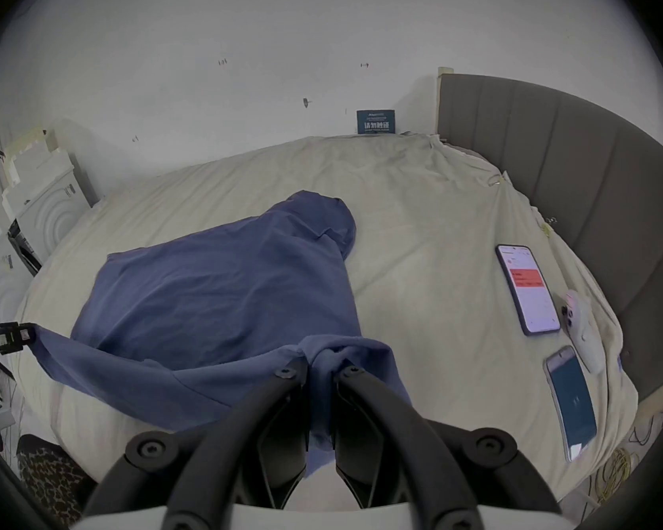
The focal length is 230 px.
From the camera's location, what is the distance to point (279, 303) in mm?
280

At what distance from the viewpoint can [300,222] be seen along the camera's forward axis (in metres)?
0.353

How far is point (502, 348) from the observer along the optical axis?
215mm

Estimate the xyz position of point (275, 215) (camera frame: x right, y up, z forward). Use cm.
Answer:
(-9.2, 8.1, 35.4)

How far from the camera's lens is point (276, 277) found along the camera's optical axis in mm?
304

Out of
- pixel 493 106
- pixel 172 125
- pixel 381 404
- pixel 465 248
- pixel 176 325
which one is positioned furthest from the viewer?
pixel 172 125

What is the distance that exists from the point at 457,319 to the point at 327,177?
45.0 cm

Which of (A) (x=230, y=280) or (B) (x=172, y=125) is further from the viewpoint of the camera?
(B) (x=172, y=125)

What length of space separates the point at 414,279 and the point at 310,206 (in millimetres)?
211

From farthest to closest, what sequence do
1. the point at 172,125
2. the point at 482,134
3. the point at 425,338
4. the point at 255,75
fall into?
the point at 172,125, the point at 255,75, the point at 482,134, the point at 425,338

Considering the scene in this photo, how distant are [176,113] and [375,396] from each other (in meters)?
1.302

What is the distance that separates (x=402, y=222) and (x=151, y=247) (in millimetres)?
529

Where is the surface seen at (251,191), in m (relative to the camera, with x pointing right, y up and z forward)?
(-0.207, 0.192, 0.544)

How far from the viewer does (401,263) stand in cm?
32.2

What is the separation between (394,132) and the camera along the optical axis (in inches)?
36.15

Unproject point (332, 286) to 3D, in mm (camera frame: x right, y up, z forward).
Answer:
(1, -27, 282)

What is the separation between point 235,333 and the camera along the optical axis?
10.17 inches

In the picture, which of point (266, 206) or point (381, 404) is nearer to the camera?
point (381, 404)

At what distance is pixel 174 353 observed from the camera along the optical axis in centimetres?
24.1

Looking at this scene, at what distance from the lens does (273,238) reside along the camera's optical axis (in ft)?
1.088

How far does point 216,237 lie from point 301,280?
215 millimetres

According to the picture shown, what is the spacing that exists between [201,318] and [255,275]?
0.102m

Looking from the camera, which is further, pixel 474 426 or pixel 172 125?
pixel 172 125
